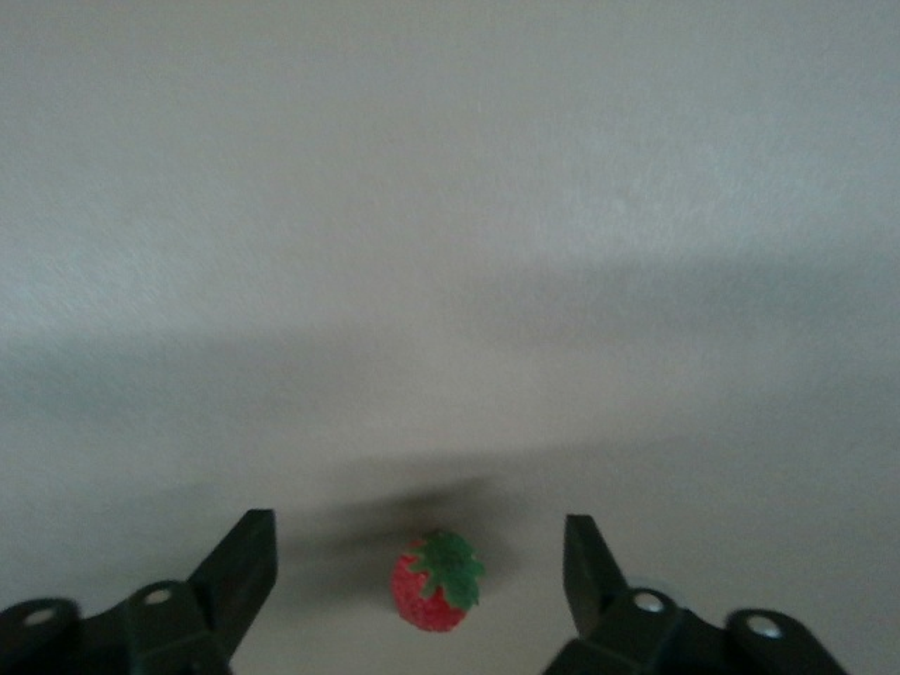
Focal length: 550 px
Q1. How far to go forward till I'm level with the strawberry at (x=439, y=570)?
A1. 2.1cm

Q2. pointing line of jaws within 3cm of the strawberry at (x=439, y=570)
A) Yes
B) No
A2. A)

